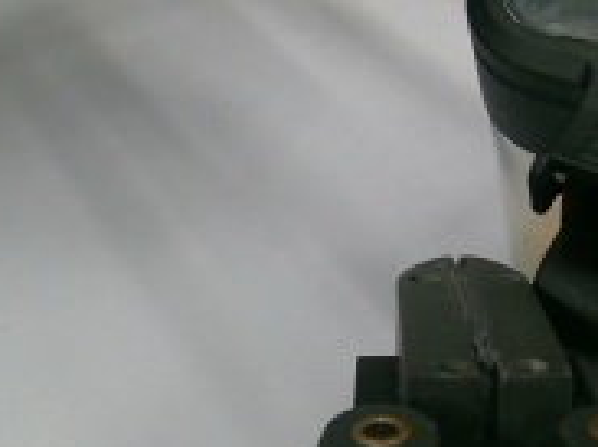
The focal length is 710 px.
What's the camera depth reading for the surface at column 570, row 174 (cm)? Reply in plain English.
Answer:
Close to 8.5 cm.
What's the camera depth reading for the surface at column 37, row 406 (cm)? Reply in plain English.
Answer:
Close to 19.9 cm.
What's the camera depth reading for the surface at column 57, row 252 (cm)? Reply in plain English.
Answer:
Close to 22.8 cm.
